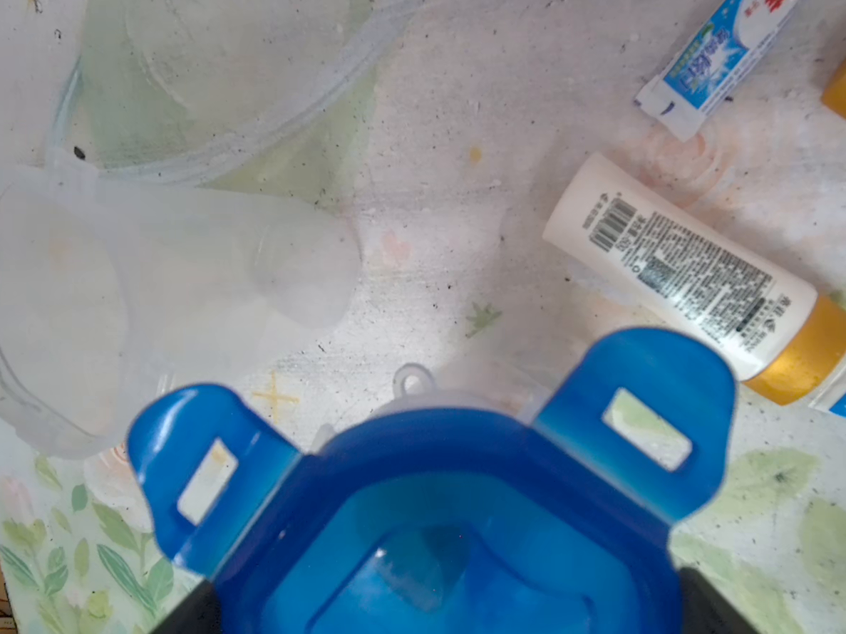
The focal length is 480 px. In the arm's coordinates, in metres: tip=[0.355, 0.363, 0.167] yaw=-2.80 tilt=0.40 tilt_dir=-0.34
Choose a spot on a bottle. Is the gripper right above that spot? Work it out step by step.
Bottle: at (700, 286)
Where the gripper would land: (547, 361)
Error right in the picture ≈ 0.061 m
Error up in the picture ≈ 0.042 m
Picture right, in the arm's axes = (cos(yaw), sin(yaw)) = (cos(-2.80), sin(-2.80)) = (-0.942, -0.335)
Picture up, in the arm's axes = (-sin(yaw), cos(yaw)) = (0.335, -0.942)
Move = error right * picture right + error up * picture up = 0.061 * (-0.942, -0.335) + 0.042 * (0.335, -0.942) = (-0.043, -0.060) m
Target = tip + move = (0.355, 0.363) + (-0.043, -0.060) = (0.312, 0.303) m
Distance to move = sqrt((-0.043)^2 + (-0.060)^2) = 0.074 m
Lined up (within 0.02 m)? 0.074 >= 0.02, so no
